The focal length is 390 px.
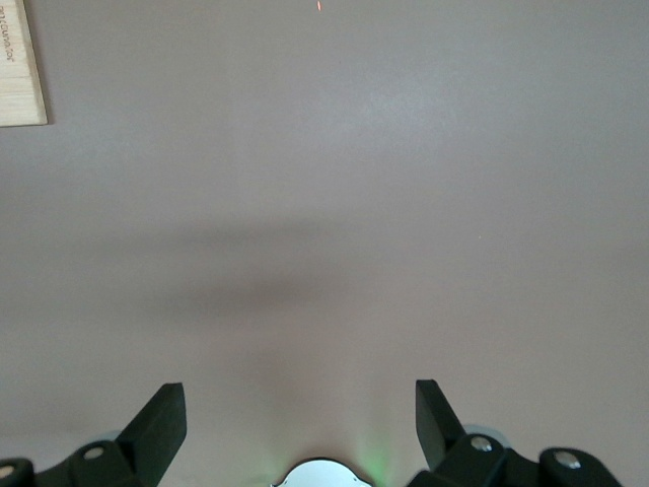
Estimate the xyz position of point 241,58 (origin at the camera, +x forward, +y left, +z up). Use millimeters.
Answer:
(562, 123, 269)

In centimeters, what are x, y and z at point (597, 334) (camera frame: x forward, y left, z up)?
(64.0, -44.6, -14.7)

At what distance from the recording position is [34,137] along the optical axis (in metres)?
0.590

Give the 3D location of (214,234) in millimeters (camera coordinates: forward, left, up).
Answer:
(618, 177, 16)

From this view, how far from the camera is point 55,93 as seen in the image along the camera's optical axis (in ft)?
1.891

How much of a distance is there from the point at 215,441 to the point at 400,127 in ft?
2.042

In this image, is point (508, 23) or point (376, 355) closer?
point (508, 23)

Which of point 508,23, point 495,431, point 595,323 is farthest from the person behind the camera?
point 495,431

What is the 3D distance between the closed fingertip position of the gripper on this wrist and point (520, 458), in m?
0.086

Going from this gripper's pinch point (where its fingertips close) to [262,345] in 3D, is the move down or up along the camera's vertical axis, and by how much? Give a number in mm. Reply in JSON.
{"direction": "down", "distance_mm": 108}

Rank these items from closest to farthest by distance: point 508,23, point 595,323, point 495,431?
1. point 508,23
2. point 595,323
3. point 495,431

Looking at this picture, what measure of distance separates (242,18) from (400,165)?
0.307 metres

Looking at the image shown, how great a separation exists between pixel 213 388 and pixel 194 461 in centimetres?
15.7

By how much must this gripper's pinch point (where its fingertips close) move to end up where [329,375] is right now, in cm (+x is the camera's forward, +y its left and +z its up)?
(50.3, -1.4, -16.3)

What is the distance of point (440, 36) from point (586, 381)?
0.607 metres

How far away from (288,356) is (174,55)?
497 mm

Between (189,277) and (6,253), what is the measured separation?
299 mm

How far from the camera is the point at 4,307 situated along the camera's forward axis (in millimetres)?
650

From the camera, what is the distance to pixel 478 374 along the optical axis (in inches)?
25.99

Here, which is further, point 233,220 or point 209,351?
point 209,351

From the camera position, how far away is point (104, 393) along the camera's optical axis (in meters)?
0.681

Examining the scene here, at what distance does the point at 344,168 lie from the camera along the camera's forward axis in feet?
1.944

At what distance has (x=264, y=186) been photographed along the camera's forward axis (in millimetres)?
601

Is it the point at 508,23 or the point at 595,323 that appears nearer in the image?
the point at 508,23

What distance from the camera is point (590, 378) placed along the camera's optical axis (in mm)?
657

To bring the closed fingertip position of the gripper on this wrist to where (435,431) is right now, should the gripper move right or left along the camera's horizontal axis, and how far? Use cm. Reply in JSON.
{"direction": "right", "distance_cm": 4.4}

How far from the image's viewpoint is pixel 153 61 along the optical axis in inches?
22.23
